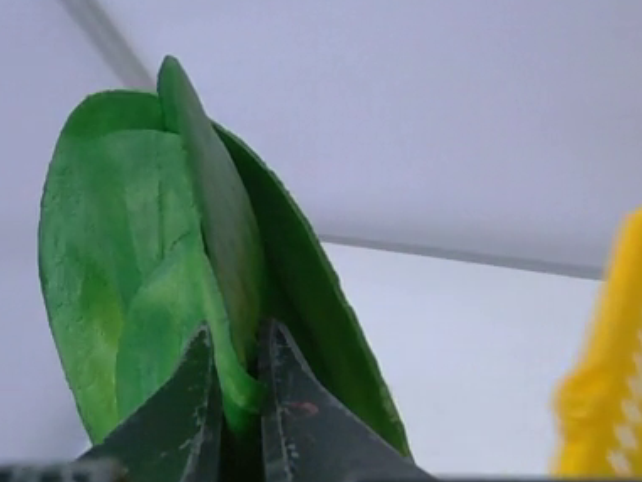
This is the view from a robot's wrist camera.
Query: What's the camera's distance to the surface at (504, 417)?
Result: Somewhere near 67.2cm.
Query: How distant is the surface at (361, 273) from the surface at (511, 268)?
Result: Approximately 19.8cm.
Query: Compute the depth of the surface at (511, 268) in camera coordinates.
Result: I'd estimate 80.2cm.
Query: The surface at (278, 420) is how far from the surface at (504, 417)?
Result: Close to 62.1cm.
Query: Which of the surface at (504, 432) and the surface at (278, 420) is the camera farther from?
Result: The surface at (504, 432), by depth.
Query: How far into the scene is the surface at (5, 44), counting from the camera?
Result: About 83.6cm.
Query: If I'm looking through this camera, how far away is the surface at (58, 41)?
Result: I'd estimate 88.3cm.
Query: Where along the depth axis is the surface at (361, 273), counting from the camera?
Result: 92.5cm or so.
